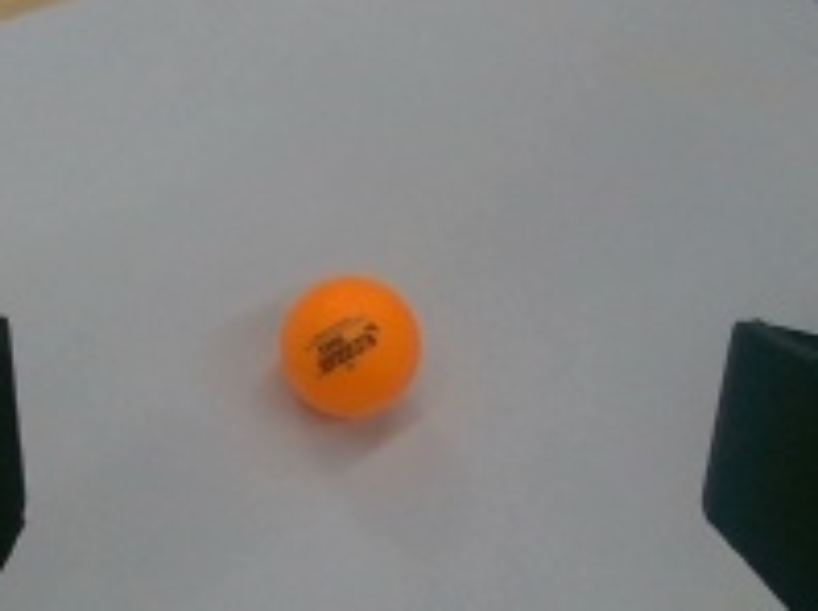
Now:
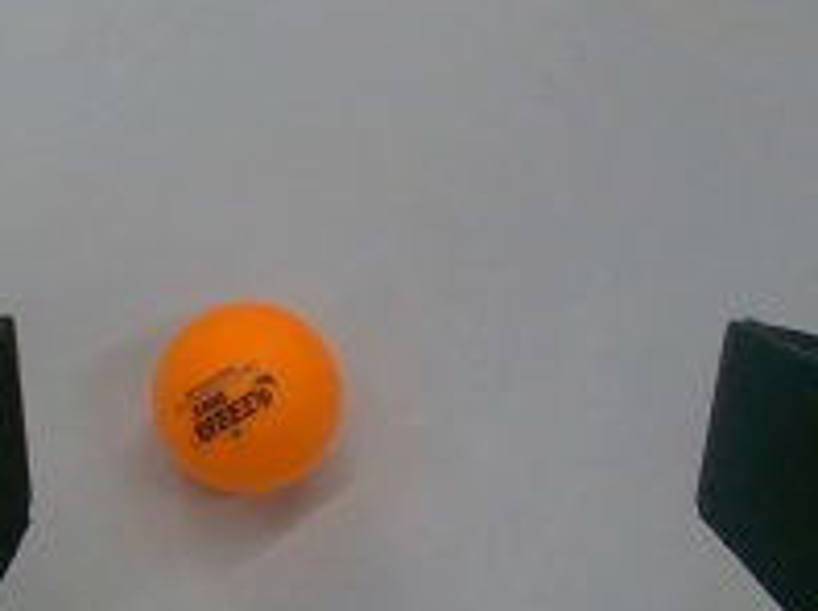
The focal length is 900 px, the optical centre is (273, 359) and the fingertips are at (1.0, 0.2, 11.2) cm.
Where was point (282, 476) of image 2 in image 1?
[375, 406]
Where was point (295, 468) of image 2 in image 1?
[384, 400]
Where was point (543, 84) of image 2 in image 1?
[560, 122]
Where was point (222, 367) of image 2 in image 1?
[340, 318]
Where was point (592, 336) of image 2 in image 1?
[608, 320]
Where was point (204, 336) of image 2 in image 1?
[325, 297]
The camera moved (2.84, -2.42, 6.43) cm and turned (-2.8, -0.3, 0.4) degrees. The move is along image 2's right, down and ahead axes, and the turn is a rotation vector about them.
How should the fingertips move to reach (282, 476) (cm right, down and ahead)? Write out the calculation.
Same point in image 1: (375, 406)
Lens distortion: small
Without the rotation = (375, 406) rotated by (2.8, 0.3, -0.4) degrees = (380, 361)
Shift in y = 361 - 476 = -115 px
Pixels from centre = 361 - 359 = 2 px
Depth = (focal length * move down - pixels from centre * move ahead) / shift = (900 * (-2.42) - 2 * 6.43) / (-115) = (-2178 - 12.86) / (-115) = -2190.86 / (-115) = 19.1 cm
Right of the camera = (x - centre x) * depth / focal length = (282 - 273) * 19.1 / 900 = 0.2 cm
Down from the camera = (y - centre y) * depth / focal length = (476 - 359) * 19.1 / 900 = 2.5 cm
From the fingertips = (right, down, depth) - fingertips = (0.2, 2.5, 19.1) - (1.0, 0.2, 11.2) = (-0.8, 2.3, 7.9) cm
Between the fingers? no
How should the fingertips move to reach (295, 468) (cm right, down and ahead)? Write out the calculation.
Same point in image 1: (384, 400)
Lens distortion: small
Without the rotation = (384, 400) rotated by (2.8, 0.3, -0.4) degrees = (389, 355)
Shift in y = 355 - 468 = -113 px
Pixels from centre = 355 - 359 = -4 px
Depth = (focal length * move down - pixels from centre * move ahead) / shift = (900 * (-2.42) - (-4) * 6.43) / (-113) = (-2178 - (-25.72)) / (-113) = -2152.28 / (-113) = 19.0 cm
Right of the camera = (x - centre x) * depth / focal length = (295 - 273) * 19.0 / 900 = 0.5 cm
Down from the camera = (y - centre y) * depth / focal length = (468 - 359) * 19.0 / 900 = 2.3 cm
From the fingertips = (right, down, depth) - fingertips = (0.5, 2.3, 19.0) - (1.0, 0.2, 11.2) = (-0.5, 2.1, 7.8) cm
Between the fingers? no
